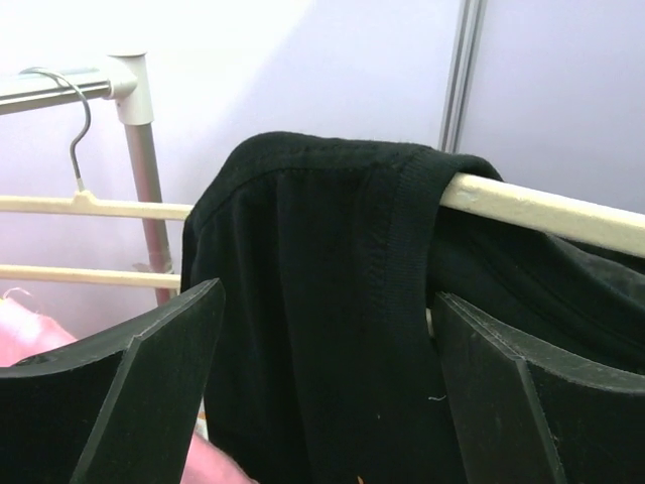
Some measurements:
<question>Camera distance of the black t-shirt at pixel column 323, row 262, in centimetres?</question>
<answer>14.6 cm</answer>
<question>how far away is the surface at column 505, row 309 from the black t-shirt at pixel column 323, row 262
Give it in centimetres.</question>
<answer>6.4 cm</answer>
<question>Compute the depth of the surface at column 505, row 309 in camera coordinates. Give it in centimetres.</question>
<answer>13.0 cm</answer>
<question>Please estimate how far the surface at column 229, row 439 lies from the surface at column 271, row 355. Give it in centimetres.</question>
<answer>7.2 cm</answer>
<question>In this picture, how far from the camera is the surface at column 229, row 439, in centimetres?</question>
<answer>21.3 cm</answer>
